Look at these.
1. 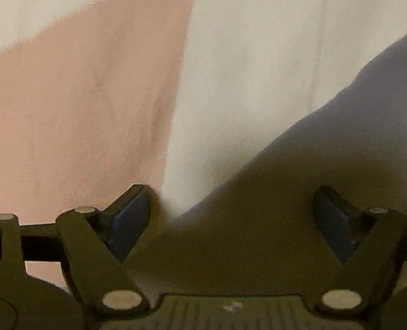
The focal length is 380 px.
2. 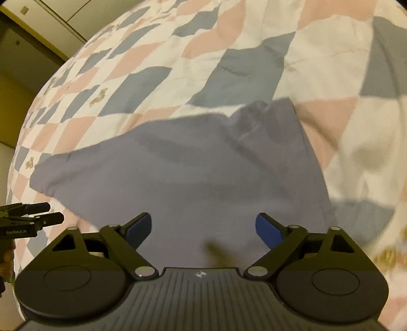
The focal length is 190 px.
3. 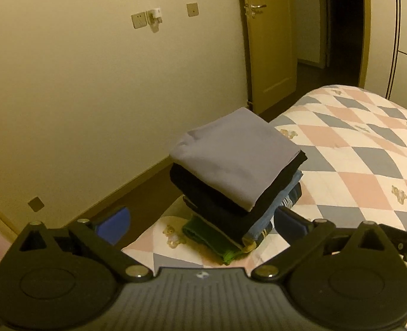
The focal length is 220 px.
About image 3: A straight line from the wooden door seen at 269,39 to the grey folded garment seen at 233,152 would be 165.9 centimeters long.
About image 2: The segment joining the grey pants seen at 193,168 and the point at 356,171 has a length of 20.8 centimeters.
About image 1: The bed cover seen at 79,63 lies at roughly 16.1 centimeters from the camera.
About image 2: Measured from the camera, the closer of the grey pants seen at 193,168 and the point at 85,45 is the grey pants seen at 193,168.
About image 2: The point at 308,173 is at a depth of 19.3 centimeters.
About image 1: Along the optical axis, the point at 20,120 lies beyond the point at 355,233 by 6.1 centimeters.
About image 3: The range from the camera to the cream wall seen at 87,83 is 99.1 centimeters.
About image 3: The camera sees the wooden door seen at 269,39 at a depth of 162.2 centimeters.
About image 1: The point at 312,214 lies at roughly 14.9 centimeters from the camera.
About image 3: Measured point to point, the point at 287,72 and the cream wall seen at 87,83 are 188.6 centimeters apart.
